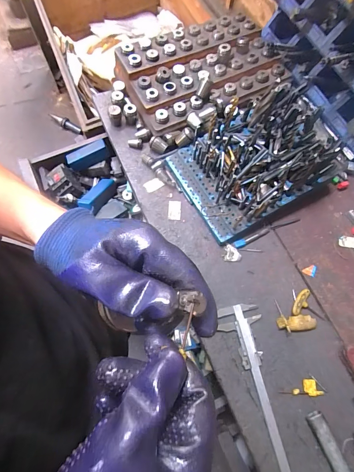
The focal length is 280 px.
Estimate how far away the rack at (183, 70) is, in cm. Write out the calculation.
Edges: (131, 102), (276, 57)
Real size: about 37.6 cm
Size in pixels = sqrt((276 - 131)^2 + (102 - 57)^2) = 152 px
Distance = focal length * real size / size in pixels = 280 * 37.6 / 152 = 69.3 cm
